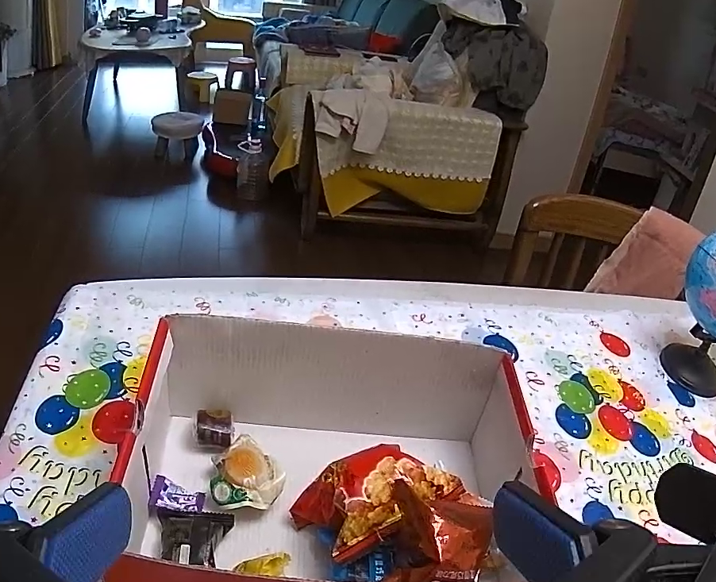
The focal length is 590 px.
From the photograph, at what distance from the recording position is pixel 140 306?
613mm

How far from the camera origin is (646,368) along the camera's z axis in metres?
0.681

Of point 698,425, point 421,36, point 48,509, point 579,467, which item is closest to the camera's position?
point 48,509

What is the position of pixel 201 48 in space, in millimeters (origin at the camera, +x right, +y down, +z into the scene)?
(-1163, -1882, 4203)

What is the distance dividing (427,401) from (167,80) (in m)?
3.851

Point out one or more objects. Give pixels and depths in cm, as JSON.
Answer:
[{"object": "wooden chair", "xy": [566, 231], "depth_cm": 106.9}, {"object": "orange sweet", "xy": [248, 473], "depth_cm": 42.1}, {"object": "balloon-print tablecloth", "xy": [598, 334], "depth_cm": 72.4}, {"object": "dark packet", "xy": [189, 537], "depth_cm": 36.6}, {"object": "purple wrapper", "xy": [173, 497], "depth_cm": 40.5}, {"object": "small brown roll", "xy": [214, 427], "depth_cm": 45.6}]

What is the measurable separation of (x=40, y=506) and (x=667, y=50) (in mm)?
4826

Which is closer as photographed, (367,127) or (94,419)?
(94,419)

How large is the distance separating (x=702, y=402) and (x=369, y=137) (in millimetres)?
1568

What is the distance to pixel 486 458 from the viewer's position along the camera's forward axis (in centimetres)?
47.7

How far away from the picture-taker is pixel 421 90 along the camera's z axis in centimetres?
223.1

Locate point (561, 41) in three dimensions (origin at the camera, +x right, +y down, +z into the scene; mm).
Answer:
(790, -968, 2063)

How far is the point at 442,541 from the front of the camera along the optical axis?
0.326 meters

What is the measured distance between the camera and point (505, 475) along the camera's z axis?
432mm

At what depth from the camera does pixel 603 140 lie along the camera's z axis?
10.997ft

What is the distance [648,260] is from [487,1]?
4.955ft

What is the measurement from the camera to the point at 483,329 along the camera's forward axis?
2.257ft

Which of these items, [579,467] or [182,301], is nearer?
[579,467]
